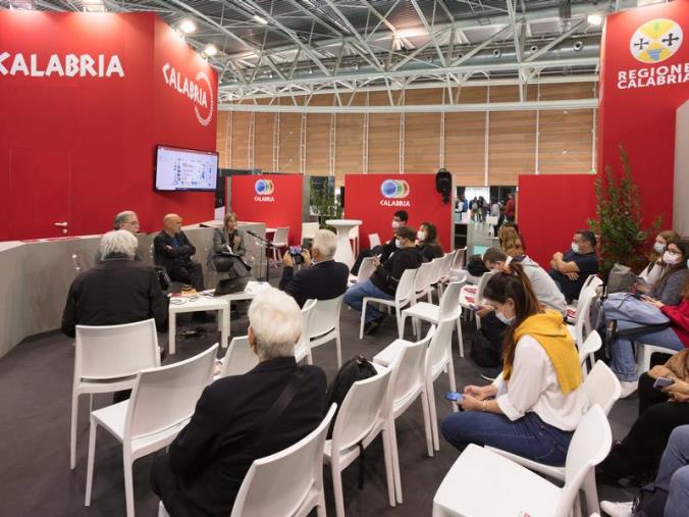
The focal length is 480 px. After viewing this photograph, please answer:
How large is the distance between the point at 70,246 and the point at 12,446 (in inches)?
122

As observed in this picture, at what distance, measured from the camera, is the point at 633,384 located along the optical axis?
3.89m

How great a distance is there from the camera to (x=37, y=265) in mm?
5250

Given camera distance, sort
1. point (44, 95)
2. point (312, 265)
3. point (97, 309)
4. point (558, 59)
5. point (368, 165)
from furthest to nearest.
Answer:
point (368, 165) → point (558, 59) → point (44, 95) → point (312, 265) → point (97, 309)

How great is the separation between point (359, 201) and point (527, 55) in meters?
4.81

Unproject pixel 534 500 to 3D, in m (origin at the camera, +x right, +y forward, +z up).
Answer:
(0.70, 1.78, -0.89)

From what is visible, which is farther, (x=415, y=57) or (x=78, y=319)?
(x=415, y=57)

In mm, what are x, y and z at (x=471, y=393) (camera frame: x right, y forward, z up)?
(687, 2623, -729)

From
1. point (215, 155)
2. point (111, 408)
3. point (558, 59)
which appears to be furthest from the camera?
point (558, 59)

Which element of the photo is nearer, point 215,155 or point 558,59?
point 215,155

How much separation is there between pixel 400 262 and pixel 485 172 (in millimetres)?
10713

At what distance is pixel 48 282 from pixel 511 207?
408 inches

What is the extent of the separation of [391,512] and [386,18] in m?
10.2

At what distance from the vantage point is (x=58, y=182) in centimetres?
619

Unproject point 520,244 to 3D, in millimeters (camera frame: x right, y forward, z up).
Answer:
(1731, 4770, 141)

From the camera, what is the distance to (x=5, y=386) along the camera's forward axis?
395 cm

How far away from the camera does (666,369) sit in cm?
276

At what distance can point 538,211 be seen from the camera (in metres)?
8.36

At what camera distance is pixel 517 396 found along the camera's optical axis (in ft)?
7.16

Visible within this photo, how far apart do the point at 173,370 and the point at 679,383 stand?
2.56 meters

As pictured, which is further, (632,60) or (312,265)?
(632,60)

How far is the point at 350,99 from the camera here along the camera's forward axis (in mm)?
16719

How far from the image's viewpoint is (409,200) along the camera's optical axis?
1000cm
